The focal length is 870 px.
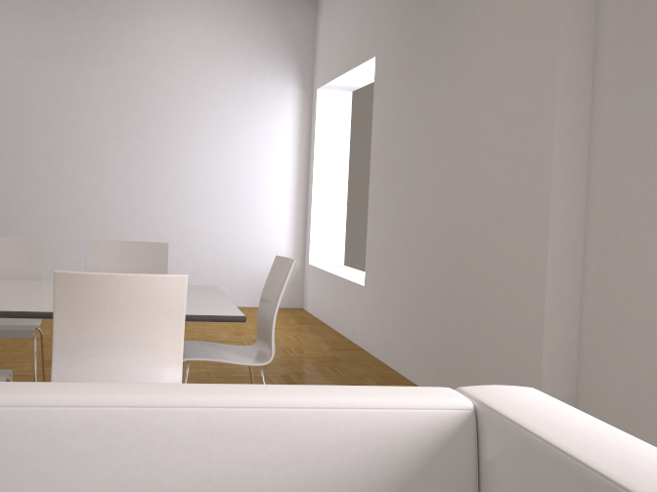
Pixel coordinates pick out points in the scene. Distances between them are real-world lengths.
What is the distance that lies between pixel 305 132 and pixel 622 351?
6304 mm

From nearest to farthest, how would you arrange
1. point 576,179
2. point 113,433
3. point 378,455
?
point 113,433, point 378,455, point 576,179

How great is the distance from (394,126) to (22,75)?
451 cm

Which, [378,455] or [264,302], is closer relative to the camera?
[378,455]

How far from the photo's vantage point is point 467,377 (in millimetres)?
5080

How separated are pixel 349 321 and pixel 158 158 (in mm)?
3063

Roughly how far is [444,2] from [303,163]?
4263 millimetres

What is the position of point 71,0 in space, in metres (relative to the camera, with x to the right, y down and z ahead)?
(-2.73, -2.62, 9.06)

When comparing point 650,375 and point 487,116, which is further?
point 487,116

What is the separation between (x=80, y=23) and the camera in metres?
9.10

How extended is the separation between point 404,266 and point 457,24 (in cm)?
179

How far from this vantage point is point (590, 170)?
4.16 m

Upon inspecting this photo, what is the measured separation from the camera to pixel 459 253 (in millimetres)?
5257

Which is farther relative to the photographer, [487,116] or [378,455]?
[487,116]

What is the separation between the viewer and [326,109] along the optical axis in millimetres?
9523

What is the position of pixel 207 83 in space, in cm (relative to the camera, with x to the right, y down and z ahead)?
(-133, -179, 944)

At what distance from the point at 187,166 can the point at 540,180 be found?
5.81 metres

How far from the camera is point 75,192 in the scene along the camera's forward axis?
919cm

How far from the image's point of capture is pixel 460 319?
205 inches

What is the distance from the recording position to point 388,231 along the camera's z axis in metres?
6.70

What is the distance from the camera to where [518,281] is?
14.7ft

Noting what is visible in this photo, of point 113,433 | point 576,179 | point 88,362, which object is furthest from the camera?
point 576,179

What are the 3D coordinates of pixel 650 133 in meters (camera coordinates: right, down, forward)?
(1.36, -0.48, 3.69)
